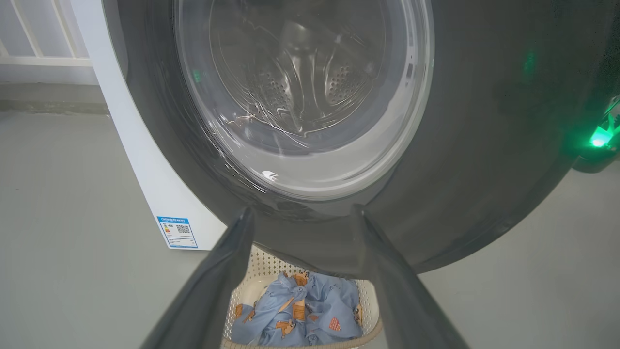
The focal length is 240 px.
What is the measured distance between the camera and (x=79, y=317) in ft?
1.429

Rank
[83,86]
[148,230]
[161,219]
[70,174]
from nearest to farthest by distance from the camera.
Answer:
1. [161,219]
2. [148,230]
3. [70,174]
4. [83,86]

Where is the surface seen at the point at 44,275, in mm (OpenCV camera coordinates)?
(-574, 233, 488)

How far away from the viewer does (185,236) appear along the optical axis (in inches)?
20.85

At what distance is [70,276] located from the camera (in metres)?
0.495

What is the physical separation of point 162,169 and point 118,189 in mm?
444

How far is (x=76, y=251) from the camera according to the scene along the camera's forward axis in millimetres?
545

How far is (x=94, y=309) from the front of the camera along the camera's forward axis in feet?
1.480

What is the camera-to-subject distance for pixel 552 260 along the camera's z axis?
0.639m

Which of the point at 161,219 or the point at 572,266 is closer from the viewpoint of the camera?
the point at 161,219

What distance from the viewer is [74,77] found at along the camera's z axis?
42.75 inches

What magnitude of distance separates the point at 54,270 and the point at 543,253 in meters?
1.251

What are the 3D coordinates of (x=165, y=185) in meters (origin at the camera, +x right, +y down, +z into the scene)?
(-0.266, 0.032, 0.445)

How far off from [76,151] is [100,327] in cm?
74.1

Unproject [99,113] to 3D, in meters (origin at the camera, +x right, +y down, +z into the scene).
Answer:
(-0.995, -0.261, 1.109)

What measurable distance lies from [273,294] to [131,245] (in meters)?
0.400

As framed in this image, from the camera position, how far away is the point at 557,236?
0.716 metres

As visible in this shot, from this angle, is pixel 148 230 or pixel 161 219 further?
pixel 148 230

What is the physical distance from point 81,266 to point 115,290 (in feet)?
0.377

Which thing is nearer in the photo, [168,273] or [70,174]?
[168,273]

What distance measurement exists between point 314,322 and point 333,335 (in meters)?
0.043

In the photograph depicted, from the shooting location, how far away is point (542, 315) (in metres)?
0.512

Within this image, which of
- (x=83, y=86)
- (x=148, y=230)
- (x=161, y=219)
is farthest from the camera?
(x=83, y=86)
